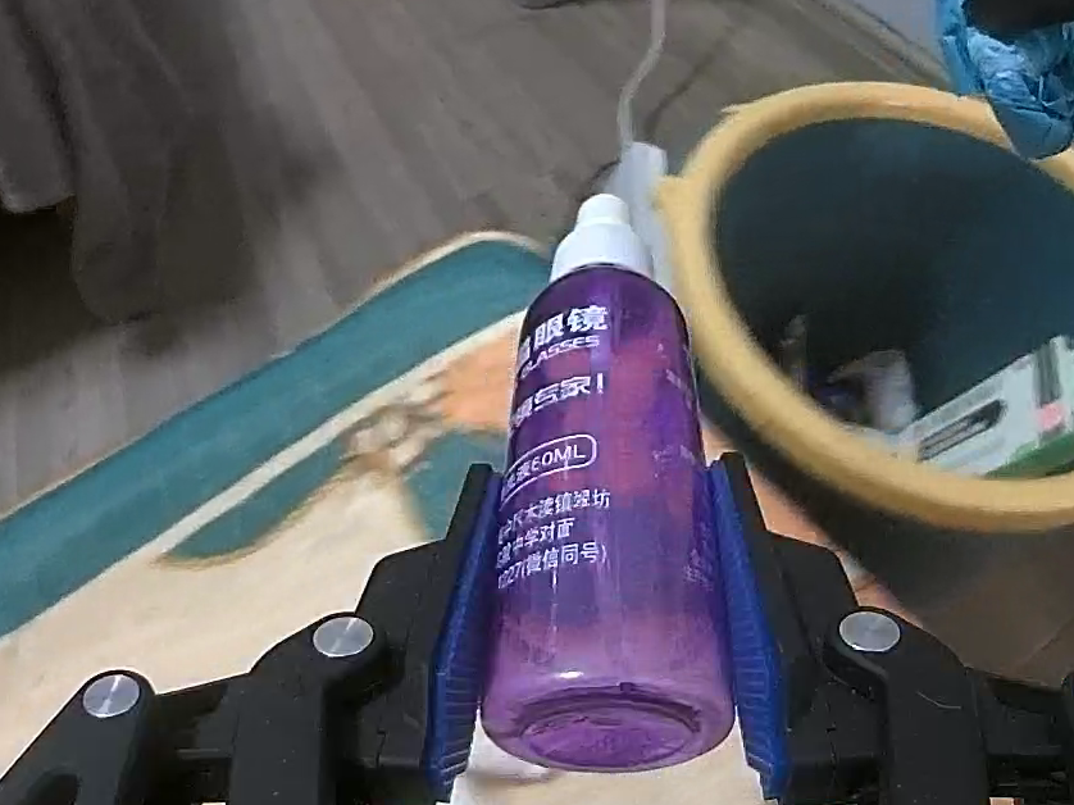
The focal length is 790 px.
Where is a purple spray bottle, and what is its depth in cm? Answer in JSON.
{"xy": [605, 510], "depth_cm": 9.8}
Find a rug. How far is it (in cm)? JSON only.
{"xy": [124, 510], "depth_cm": 25.9}
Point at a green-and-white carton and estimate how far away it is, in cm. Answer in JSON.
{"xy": [1009, 421], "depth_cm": 38.7}
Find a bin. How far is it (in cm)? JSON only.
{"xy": [932, 331], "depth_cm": 49.9}
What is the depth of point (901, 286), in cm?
48.6
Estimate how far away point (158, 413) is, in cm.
56.9
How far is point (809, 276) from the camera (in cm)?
46.9
